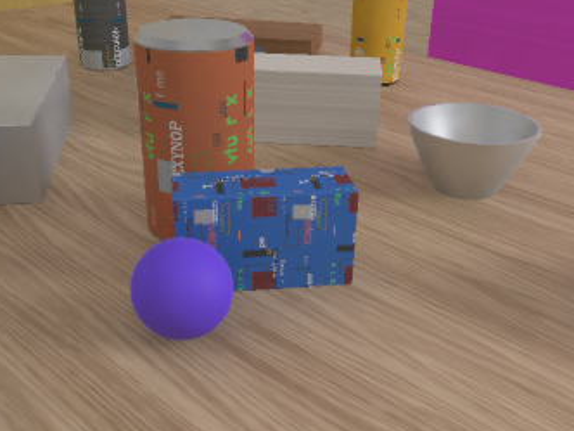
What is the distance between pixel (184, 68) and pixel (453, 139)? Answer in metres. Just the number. 0.24
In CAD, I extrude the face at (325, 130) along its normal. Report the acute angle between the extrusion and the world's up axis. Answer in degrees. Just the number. 90
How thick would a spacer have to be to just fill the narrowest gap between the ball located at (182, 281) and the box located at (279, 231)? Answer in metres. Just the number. 0.01
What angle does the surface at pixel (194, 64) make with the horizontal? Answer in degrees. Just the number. 90
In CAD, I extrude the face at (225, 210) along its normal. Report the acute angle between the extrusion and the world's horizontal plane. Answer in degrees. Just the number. 0
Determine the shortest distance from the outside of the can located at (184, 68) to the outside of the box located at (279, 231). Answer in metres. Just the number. 0.01
